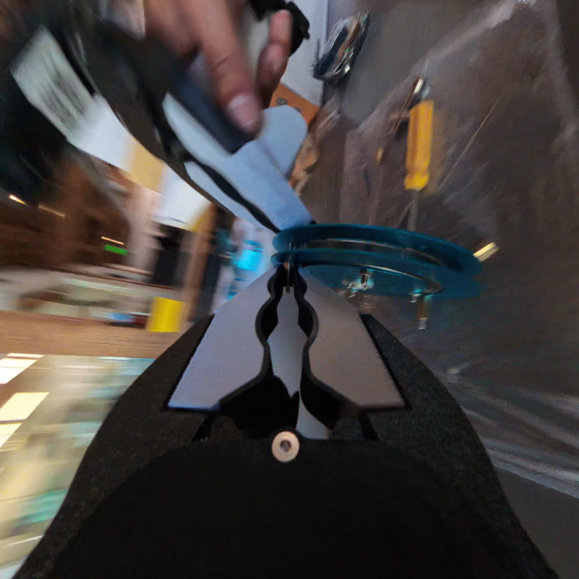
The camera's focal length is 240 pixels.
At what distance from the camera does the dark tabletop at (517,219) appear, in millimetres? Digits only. 135
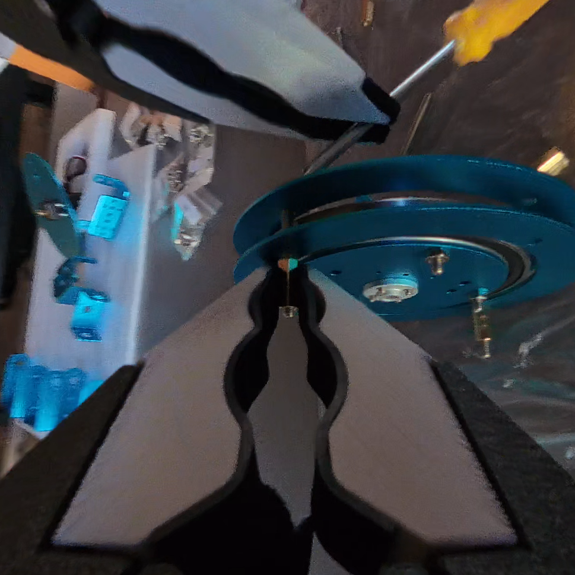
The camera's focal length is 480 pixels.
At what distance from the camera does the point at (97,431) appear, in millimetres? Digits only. 79
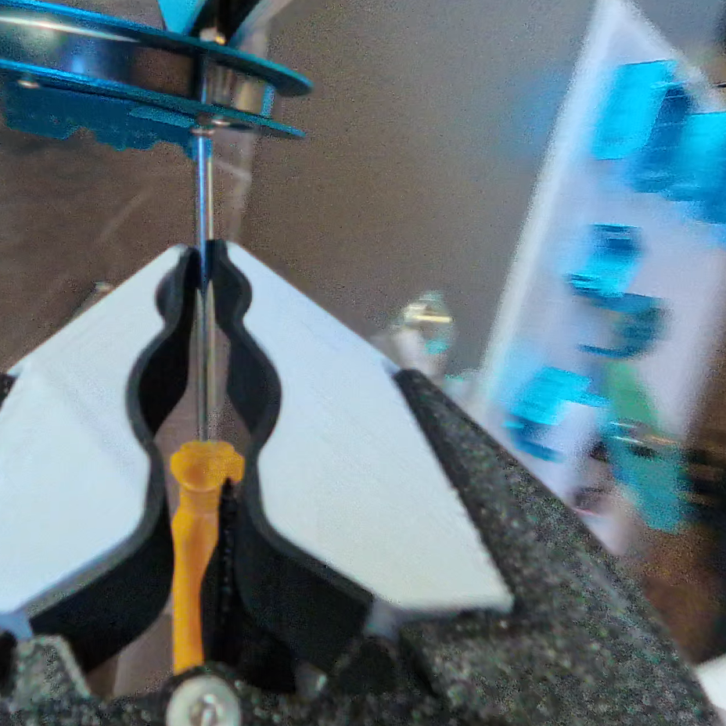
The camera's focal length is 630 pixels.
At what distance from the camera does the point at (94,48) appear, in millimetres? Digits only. 113
